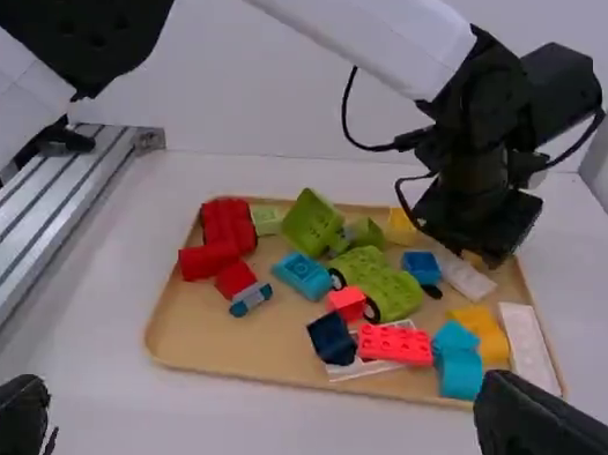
From the camera's view, would pushing the long white brick @ (x=531, y=348) on its left side make it slide toward the knobbly red brick @ (x=393, y=343)?
A. no
B. yes
Answer: A.
Which direction, left or right as seen by the camera, moves the long white brick @ (x=531, y=348) horizontally farther from the knobbly red brick @ (x=393, y=343)?
A. left
B. right
Answer: B.
